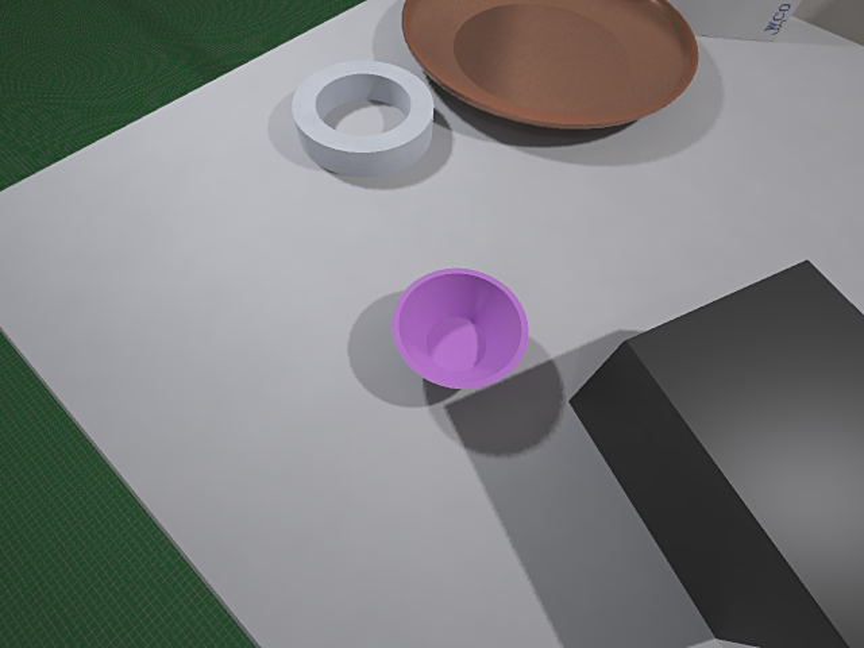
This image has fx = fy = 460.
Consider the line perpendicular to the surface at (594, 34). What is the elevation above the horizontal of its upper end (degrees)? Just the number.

90

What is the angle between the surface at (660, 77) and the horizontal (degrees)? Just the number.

21

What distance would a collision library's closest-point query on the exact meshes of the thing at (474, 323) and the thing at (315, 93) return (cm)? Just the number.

11.7

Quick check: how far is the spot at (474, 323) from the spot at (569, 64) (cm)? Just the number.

30.3

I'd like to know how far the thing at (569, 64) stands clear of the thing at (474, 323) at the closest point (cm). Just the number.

15.3

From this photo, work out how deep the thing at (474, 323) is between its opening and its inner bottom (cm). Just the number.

2.5

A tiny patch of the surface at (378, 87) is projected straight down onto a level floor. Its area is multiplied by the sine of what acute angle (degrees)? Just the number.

0

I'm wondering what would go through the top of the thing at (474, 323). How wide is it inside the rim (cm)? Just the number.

7.2

